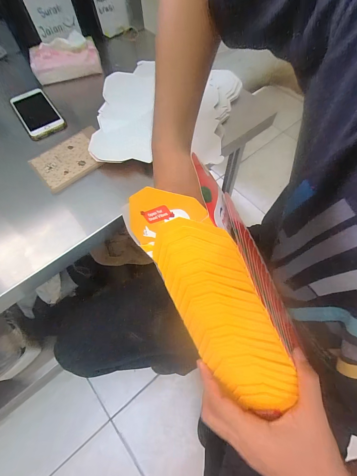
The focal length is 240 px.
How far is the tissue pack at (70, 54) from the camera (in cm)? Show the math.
Edges: (30, 65), (97, 50)
Real size ≈ 16.8 cm
Size in the image = sqrt((97 - 30)^2 + (65 - 50)^2) = 69 px
Depth = focal length * real size / size in the image = 240 * 16.8 / 69 = 58.4 cm
